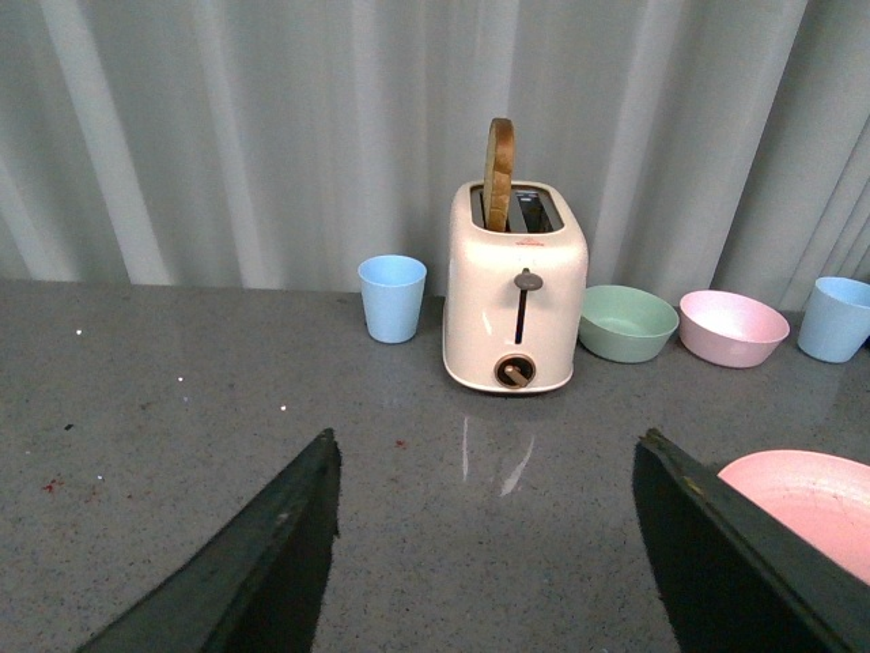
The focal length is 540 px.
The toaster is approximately 12.9cm in width.
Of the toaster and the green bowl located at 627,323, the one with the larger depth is the green bowl.
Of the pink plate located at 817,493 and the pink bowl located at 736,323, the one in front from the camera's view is the pink plate.
